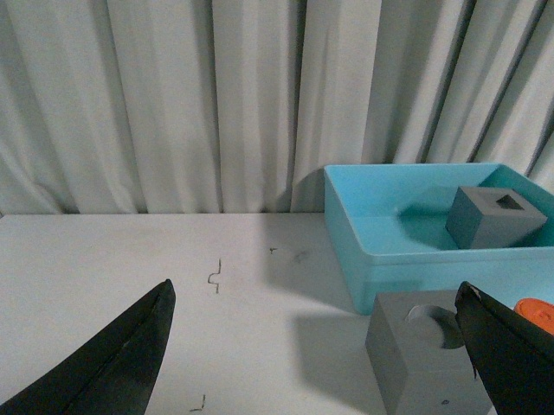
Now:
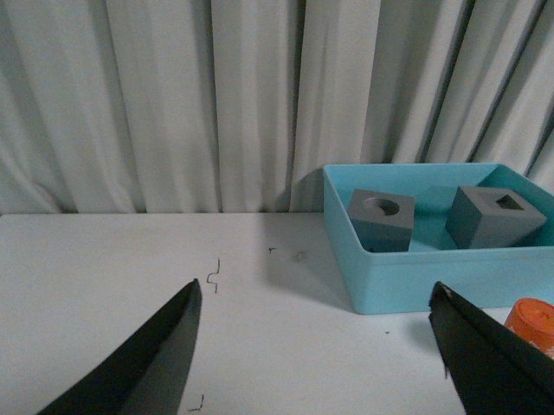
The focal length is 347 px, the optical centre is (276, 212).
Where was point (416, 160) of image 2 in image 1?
[417, 160]
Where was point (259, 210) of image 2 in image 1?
[260, 210]
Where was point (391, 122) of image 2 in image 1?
[392, 122]
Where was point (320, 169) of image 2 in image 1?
[321, 169]
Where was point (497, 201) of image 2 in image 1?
[497, 202]
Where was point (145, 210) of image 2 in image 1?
[147, 210]
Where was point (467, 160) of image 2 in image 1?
[468, 160]
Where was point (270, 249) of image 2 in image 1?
[271, 249]
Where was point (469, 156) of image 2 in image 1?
[470, 157]
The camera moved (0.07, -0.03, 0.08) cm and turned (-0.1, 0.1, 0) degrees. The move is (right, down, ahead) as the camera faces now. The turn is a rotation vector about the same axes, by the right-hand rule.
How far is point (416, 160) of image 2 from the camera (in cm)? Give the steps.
Match in image 1: (417, 160)
Lens distortion: small
With the camera's turn undone = (417, 160) rotated by (0.1, -0.1, 0) degrees = (416, 159)
Disparity in y = 159 − 160 = -1 px, too small to triangulate
Estimated depth ≈ 59.6 cm
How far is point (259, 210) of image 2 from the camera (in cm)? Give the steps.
Match in image 1: (260, 210)
Lens distortion: small
With the camera's turn undone = (260, 210) rotated by (0.1, -0.1, 0) degrees = (259, 209)
Disparity in y = 209 − 210 = -1 px, too small to triangulate
Estimated depth ≈ 63.2 cm
